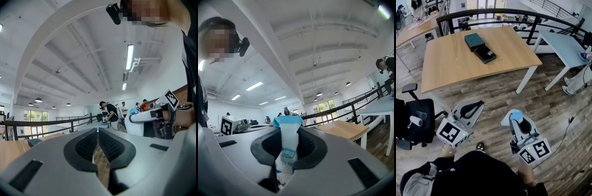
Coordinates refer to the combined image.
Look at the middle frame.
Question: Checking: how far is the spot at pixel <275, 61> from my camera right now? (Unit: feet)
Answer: 3.4 feet

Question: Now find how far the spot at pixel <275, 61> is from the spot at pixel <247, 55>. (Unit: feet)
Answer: 5.9 feet

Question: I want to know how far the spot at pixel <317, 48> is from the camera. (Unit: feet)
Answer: 7.6 feet

